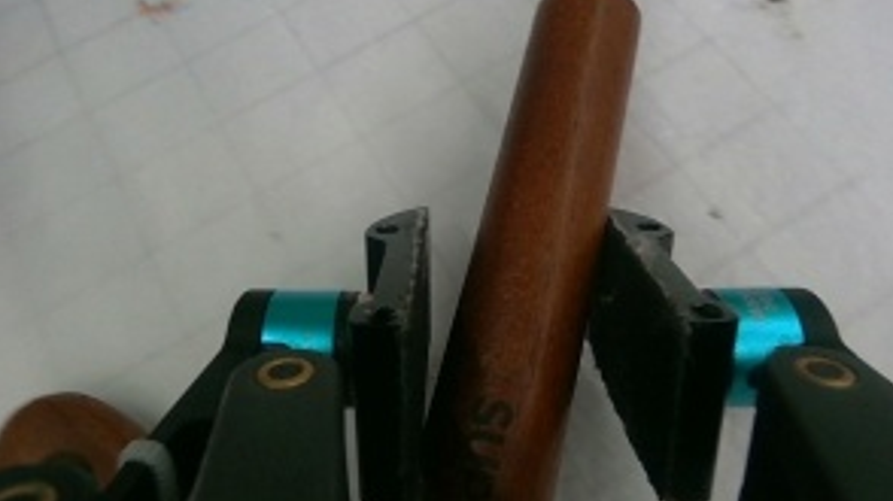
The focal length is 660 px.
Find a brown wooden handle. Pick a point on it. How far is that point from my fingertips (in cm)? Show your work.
Where the fingertips would meet: at (496, 288), depth ≈ 11.2 cm
Brown wooden handle: at (545, 226), depth ≈ 8.1 cm
Forward = object depth - fingertip depth = 8.1 - 11.2 = -3.1 cm
Right of the fingertips ≈ 0.3 cm
Down from the fingertips ≈ -1.0 cm
Distance = sqrt(forward^2 + right^2 + down^2) = sqrt((-3.1)^2 + 0.3^2 + (-1.0)^2) = 3.3 cm
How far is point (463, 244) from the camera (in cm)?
12.3
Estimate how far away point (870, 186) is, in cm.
12.1
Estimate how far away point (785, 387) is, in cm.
6.2
